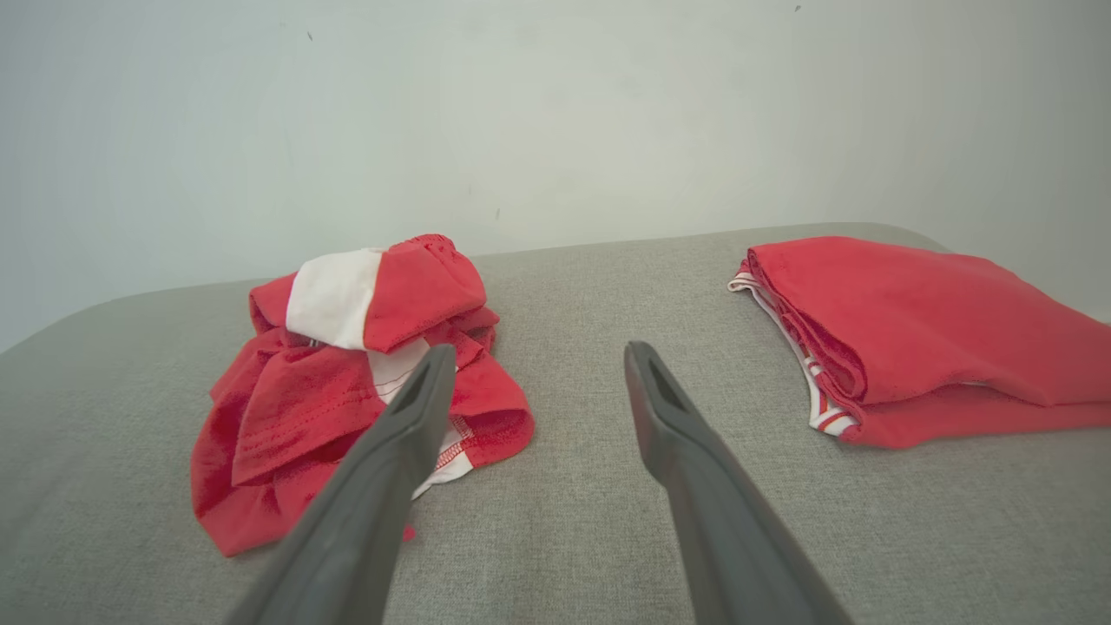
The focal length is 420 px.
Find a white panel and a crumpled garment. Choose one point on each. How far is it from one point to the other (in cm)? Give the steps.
White panel: pixel (333, 294), depth ≈ 20.0 cm
Crumpled garment: pixel (287, 408), depth ≈ 18.1 cm
Offset in the image plane ≈ 5.2 cm
Depth offset = 20.0 − 18.1 = 1.9 cm
Straight-line distance = √(offset in the image plane² + depth offset²) = √(5.2² + 1.9²) = 5.5 cm
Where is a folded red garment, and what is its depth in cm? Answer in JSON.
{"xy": [910, 313], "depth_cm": 23.3}
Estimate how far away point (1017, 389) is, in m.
0.20
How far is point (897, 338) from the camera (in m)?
0.21
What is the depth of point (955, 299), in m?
0.23
